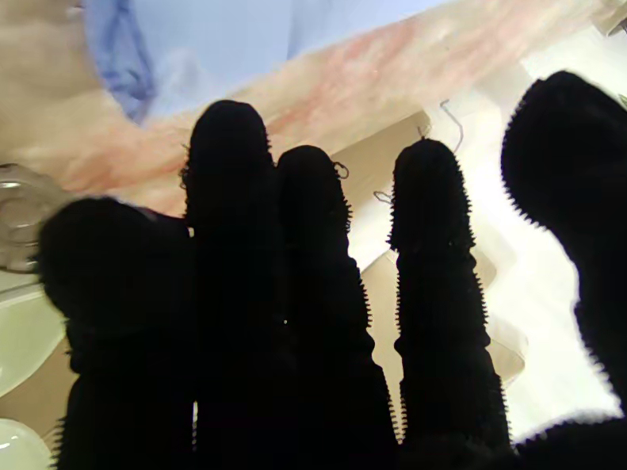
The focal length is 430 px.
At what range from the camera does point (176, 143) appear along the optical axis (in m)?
0.288

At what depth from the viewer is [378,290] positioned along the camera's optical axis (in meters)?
0.501

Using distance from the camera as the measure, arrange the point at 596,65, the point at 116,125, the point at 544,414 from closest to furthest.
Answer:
1. the point at 116,125
2. the point at 544,414
3. the point at 596,65

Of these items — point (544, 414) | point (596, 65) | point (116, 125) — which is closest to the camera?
point (116, 125)

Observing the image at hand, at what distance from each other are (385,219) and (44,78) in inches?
16.15

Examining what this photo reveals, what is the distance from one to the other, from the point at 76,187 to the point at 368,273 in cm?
32.6

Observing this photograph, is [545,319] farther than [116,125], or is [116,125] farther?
[545,319]

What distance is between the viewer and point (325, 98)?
37.3 centimetres

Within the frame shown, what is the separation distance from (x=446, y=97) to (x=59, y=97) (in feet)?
1.858

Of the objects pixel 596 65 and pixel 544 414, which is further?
pixel 596 65

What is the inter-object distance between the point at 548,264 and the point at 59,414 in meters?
0.604

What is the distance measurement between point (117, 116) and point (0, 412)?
0.872 ft

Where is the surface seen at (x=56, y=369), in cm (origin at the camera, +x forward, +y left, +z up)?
(36.3, 21.1, -11.1)

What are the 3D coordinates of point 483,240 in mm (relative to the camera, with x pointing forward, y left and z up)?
(588, -235, -7)

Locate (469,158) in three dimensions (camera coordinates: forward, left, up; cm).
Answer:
(64.6, -23.6, 11.6)

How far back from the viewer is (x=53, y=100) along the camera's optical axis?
191 mm

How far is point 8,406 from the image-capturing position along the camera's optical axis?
13.44 inches

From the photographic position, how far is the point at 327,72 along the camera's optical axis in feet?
1.092

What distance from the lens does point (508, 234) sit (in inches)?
23.94

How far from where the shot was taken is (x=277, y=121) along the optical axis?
352 millimetres

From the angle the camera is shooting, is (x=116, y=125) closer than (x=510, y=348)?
Yes

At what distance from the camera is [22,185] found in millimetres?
210

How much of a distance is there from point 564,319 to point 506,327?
97mm
